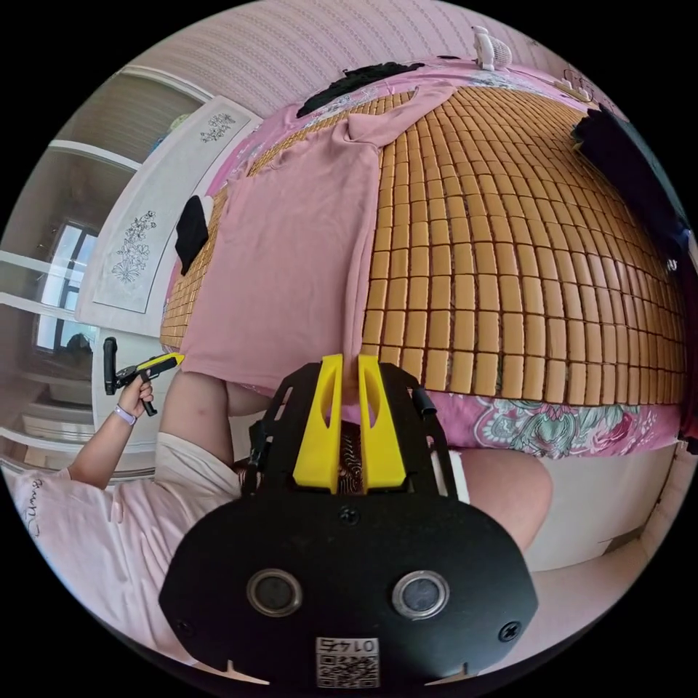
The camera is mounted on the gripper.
Query: Depth of the spot at pixel x=421, y=197 from the viewer? Roughly is fine. Say it as you would aloud.
Result: Twenty-five centimetres.
Query: Taking depth into account, what's the distance between the spot at pixel x=206, y=414 and the spot at pixel x=177, y=322? Roughly is fine. Say it as you would aloud.
Result: Fifty-three centimetres.
Query: For this image, is the spot at pixel x=483, y=392 less than 30 centimetres away from the camera?
Result: Yes.
Query: Which of the spot at pixel x=358, y=197 and the spot at pixel x=206, y=414 is at the front, depth-wise?
Result: The spot at pixel x=358, y=197.
Query: Compared with the spot at pixel x=259, y=379, is the spot at pixel x=426, y=255 closer to the camera?
Result: Yes.
